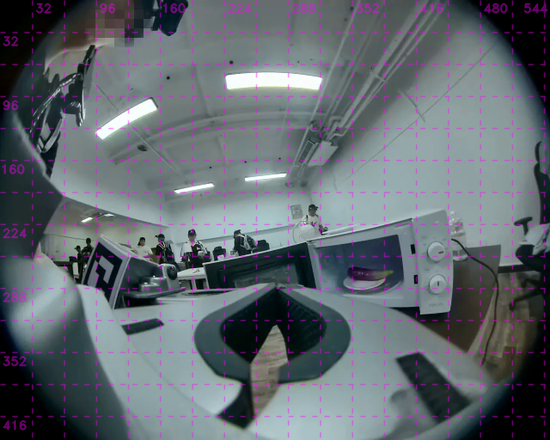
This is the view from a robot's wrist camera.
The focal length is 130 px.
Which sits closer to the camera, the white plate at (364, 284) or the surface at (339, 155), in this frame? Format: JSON {"answer": "white plate at (364, 284)"}
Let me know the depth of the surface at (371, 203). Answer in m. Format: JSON {"answer_m": 2.31}
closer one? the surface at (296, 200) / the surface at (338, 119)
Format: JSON {"answer": "surface at (338, 119)"}
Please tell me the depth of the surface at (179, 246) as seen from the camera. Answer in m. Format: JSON {"answer_m": 4.09}
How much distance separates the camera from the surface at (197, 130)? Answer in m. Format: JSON {"answer_m": 2.19}
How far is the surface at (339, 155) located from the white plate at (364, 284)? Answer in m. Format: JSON {"answer_m": 3.39}
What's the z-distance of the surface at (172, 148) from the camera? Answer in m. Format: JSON {"answer_m": 2.45}
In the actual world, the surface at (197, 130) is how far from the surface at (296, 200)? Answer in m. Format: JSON {"answer_m": 3.81}
